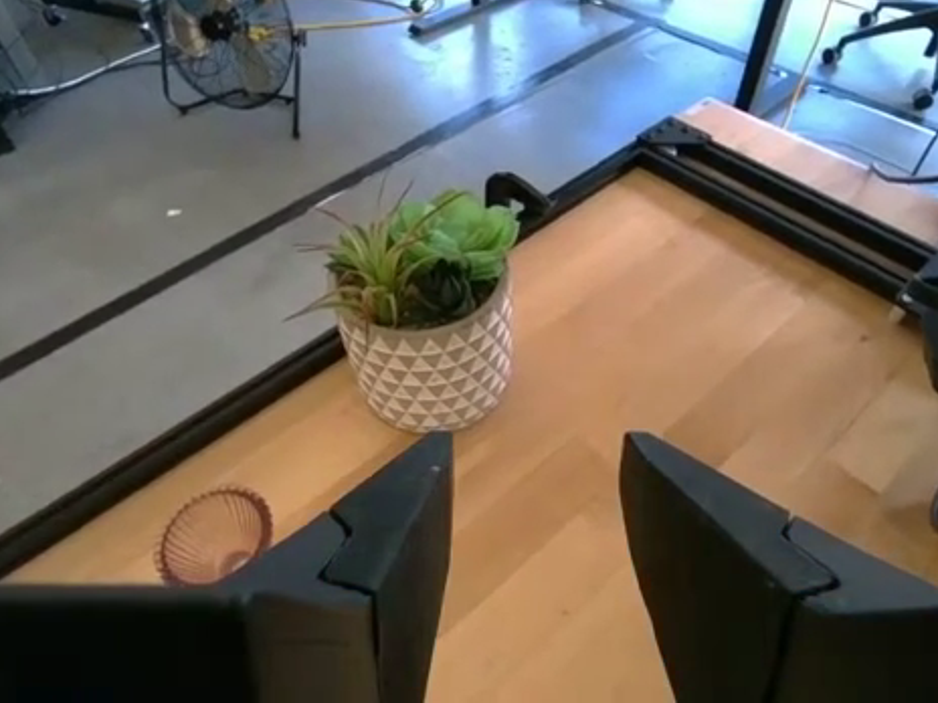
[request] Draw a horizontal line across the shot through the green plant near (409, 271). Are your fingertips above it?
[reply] No
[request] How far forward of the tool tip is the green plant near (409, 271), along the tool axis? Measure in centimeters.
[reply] 32.1 centimeters
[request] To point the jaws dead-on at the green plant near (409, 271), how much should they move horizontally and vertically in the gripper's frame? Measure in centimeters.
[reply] Left: 5.4 centimeters, then down: 4.5 centimeters
